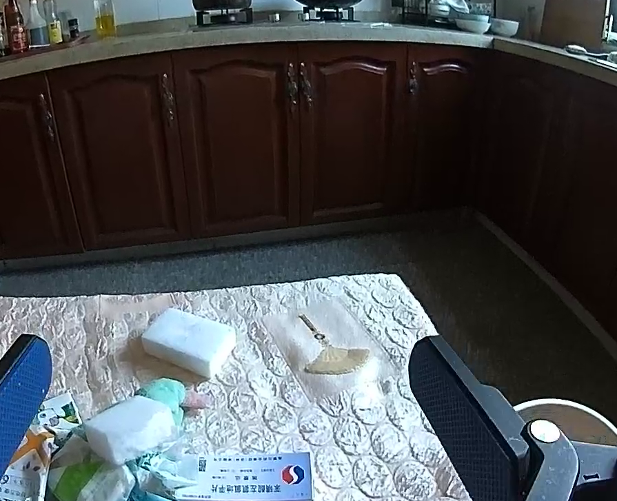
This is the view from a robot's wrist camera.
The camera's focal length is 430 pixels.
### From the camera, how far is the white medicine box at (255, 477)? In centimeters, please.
around 31.3 centimeters

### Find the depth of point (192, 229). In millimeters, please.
around 1492 millimeters

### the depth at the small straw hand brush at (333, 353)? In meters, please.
around 0.465 meters

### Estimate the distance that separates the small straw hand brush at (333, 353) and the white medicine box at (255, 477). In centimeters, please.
around 18.1 centimeters

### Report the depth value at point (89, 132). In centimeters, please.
around 119.7 centimeters

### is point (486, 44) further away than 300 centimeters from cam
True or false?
false

